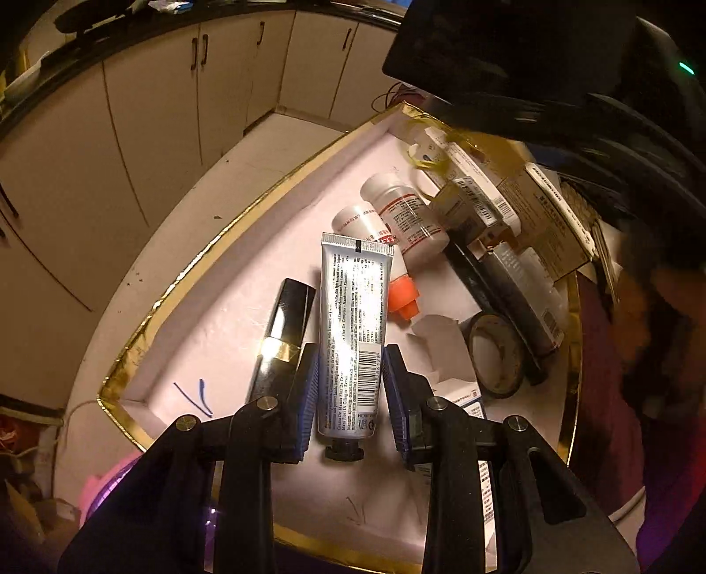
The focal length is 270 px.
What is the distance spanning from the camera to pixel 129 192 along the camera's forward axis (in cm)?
60.3

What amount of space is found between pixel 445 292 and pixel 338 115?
1571 millimetres

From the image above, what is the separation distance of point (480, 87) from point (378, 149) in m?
0.173

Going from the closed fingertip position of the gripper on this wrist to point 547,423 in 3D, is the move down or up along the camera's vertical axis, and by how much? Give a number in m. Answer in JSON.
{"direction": "down", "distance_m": 0.062}

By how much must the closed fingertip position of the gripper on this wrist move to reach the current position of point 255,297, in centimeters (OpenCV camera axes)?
(-4.8, -3.0, 0.1)

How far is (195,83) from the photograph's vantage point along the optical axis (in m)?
0.615

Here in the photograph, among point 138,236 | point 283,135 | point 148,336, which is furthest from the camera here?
point 283,135

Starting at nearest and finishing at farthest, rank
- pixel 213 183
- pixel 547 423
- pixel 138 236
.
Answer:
pixel 547 423 < pixel 138 236 < pixel 213 183

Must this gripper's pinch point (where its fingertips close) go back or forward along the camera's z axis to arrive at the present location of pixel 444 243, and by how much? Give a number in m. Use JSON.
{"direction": "forward", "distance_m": 0.021}

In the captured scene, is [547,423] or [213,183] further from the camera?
[213,183]

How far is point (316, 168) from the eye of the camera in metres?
0.142

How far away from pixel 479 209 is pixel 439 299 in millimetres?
70

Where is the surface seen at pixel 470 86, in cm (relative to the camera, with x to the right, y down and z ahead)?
(14.1, -23.9, 23.2)

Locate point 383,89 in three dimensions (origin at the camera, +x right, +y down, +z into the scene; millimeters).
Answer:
(177, -1064, 1165)

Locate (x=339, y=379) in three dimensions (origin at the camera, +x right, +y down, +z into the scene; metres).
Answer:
(-0.005, 0.038, 0.108)

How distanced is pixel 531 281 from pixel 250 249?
0.186 meters

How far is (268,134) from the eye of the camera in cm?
126.9

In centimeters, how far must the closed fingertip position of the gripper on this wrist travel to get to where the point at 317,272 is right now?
5.1

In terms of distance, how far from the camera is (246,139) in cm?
120.8

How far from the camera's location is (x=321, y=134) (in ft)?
4.529

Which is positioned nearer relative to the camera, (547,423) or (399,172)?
(547,423)

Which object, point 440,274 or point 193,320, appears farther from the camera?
point 440,274

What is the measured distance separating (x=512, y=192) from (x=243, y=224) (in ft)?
0.664

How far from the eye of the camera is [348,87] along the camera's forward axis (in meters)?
1.188

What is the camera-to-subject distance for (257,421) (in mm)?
68

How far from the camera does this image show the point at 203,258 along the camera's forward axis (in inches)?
3.80

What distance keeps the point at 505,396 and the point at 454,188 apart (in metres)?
0.140
